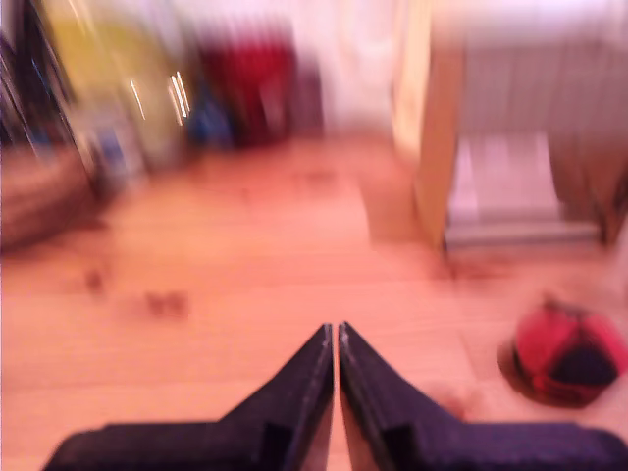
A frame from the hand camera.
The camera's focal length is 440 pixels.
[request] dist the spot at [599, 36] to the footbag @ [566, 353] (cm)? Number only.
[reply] 20.3
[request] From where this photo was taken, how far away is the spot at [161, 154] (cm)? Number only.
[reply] 55.2
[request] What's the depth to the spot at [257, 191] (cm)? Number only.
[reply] 48.2
